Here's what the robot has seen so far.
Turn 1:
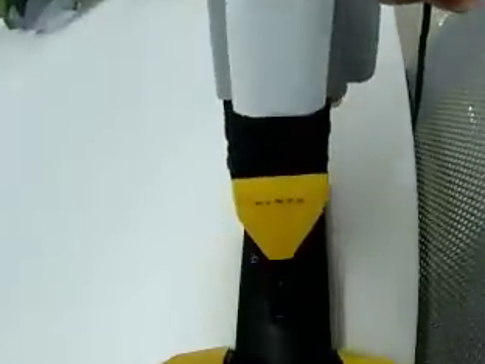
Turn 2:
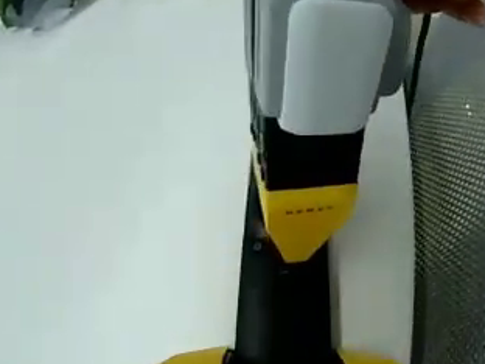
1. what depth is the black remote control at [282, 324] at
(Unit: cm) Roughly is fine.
around 11 centimetres
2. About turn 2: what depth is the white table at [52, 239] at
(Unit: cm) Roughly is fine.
around 17 centimetres
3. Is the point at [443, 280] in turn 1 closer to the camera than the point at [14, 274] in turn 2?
yes
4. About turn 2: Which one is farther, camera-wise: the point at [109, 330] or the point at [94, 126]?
the point at [94, 126]
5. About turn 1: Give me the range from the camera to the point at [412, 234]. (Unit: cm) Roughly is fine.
around 14 centimetres
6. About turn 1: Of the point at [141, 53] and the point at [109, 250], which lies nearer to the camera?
the point at [109, 250]
